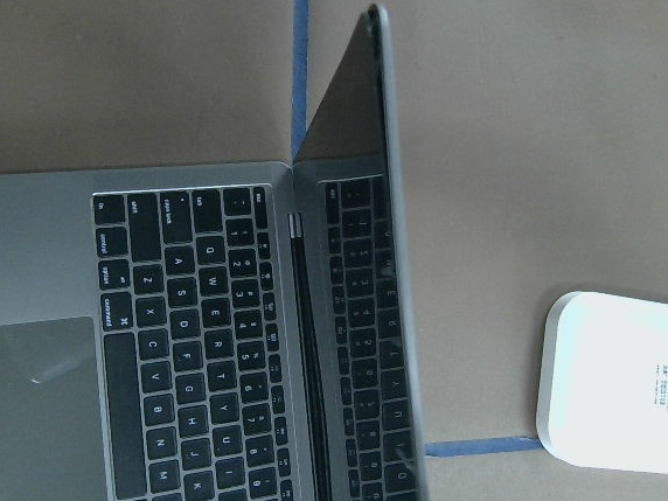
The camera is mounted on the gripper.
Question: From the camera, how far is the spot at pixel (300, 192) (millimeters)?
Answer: About 336 millimeters.

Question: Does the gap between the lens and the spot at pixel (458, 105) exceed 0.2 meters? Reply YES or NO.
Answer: YES.

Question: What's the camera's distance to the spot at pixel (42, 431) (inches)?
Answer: About 12.1 inches.

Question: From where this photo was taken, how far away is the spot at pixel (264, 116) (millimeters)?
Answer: About 354 millimeters.

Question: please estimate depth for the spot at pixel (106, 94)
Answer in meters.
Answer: About 0.331 meters.

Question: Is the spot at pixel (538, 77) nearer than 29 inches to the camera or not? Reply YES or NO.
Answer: YES.

